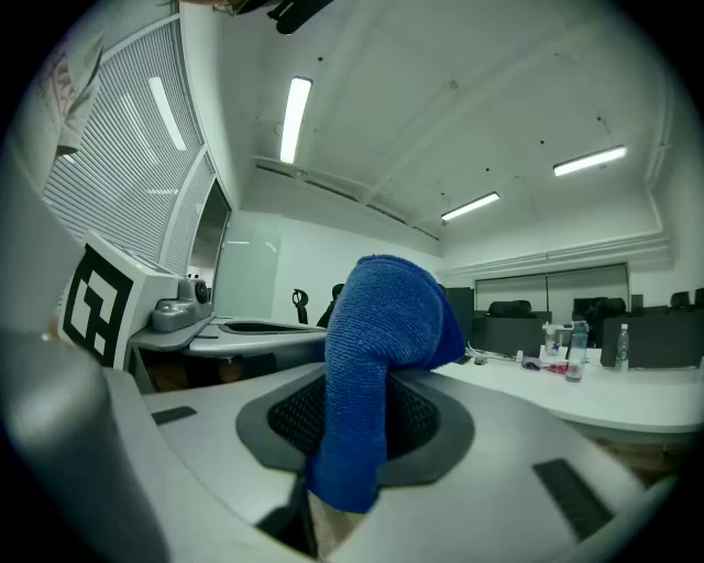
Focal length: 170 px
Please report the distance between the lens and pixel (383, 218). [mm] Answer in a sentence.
Pixel (383, 218) lies at roughly 3914 mm from the camera.
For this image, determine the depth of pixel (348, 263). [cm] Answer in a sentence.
The distance between the lens and pixel (348, 263) is 328.4 cm.
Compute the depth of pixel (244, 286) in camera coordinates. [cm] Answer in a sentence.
Measured from the camera, pixel (244, 286) is 234.5 cm away.
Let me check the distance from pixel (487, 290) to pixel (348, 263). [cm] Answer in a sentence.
Pixel (487, 290) and pixel (348, 263) are 329.8 cm apart.
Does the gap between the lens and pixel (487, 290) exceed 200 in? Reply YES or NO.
NO
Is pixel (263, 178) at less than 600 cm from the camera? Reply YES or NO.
YES
